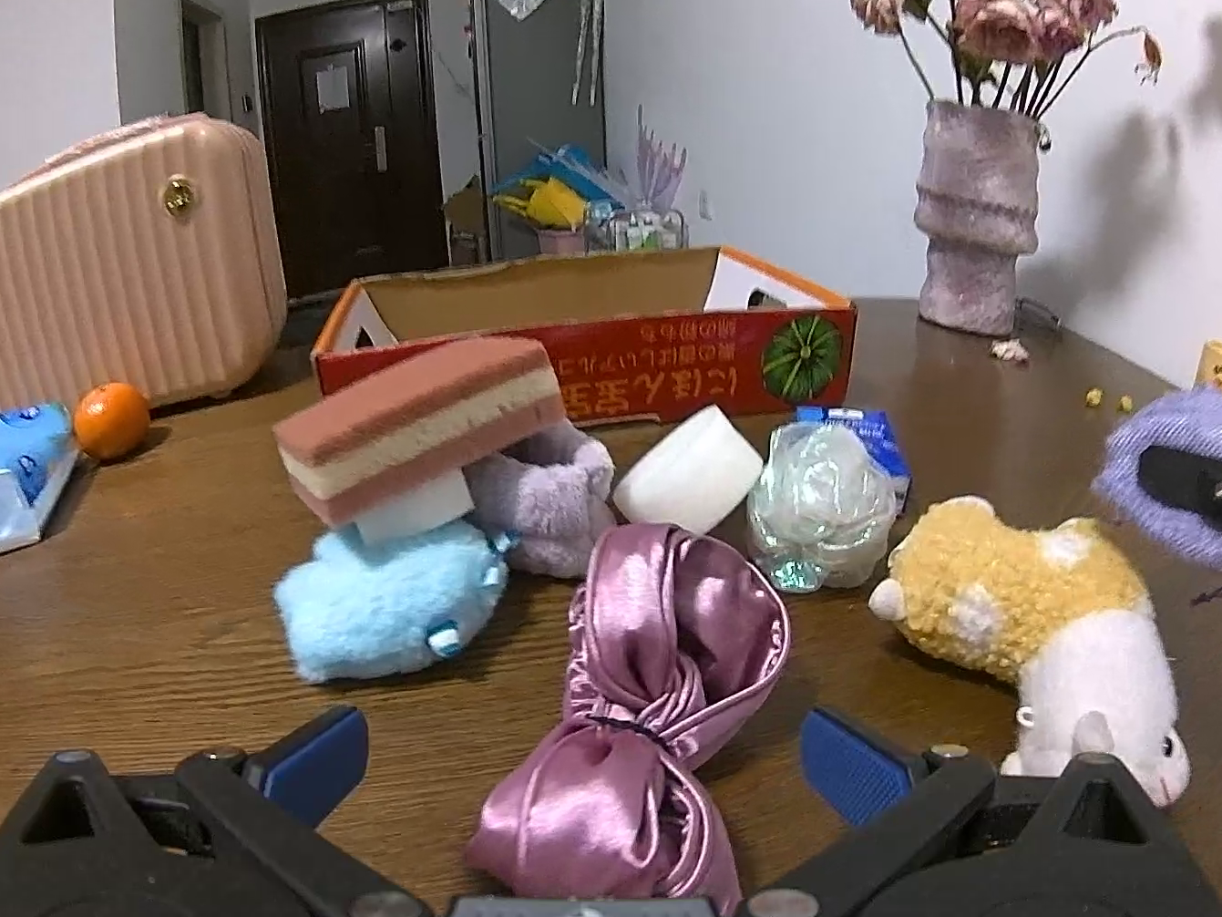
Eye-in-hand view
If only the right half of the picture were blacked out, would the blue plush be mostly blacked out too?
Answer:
no
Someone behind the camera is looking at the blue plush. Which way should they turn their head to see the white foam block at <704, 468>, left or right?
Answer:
right
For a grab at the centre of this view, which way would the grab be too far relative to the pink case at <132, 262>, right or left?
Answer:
right
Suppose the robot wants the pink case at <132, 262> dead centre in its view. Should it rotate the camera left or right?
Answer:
left
